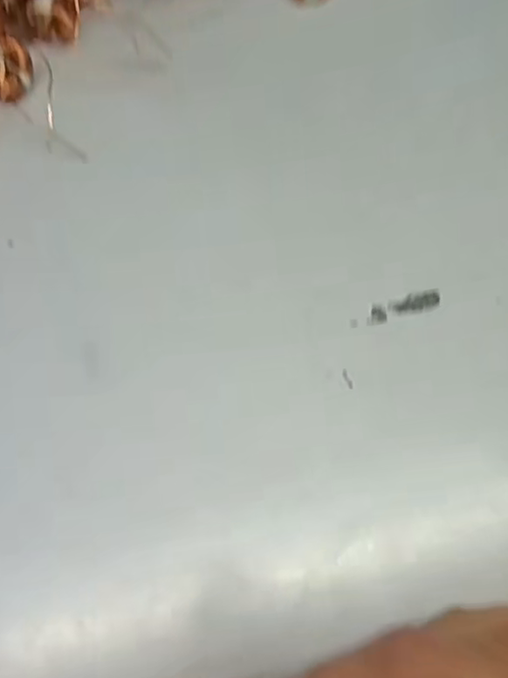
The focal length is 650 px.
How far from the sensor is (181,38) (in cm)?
34.1

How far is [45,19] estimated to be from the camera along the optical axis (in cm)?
32.1

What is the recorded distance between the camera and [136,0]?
0.34m

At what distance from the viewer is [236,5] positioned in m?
0.35

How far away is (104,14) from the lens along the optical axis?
0.33 m

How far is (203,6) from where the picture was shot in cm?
34.8
